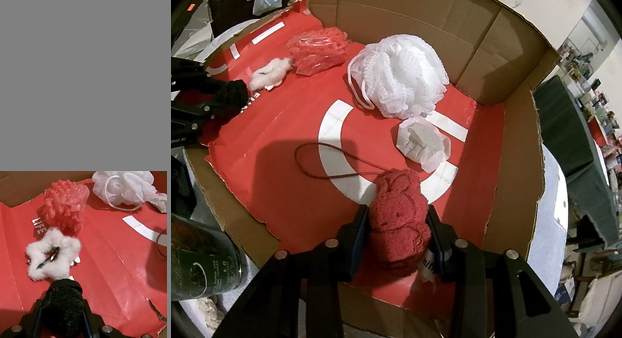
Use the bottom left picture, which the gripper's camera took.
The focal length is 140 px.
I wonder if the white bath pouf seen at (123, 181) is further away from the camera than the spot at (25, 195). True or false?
false
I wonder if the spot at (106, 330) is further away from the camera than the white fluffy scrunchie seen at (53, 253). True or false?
false
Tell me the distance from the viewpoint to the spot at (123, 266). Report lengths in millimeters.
145 millimeters
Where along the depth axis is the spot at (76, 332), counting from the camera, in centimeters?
9.0 centimeters
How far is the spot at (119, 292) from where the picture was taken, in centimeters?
13.0 centimeters
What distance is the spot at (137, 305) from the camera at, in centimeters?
12.2 centimeters
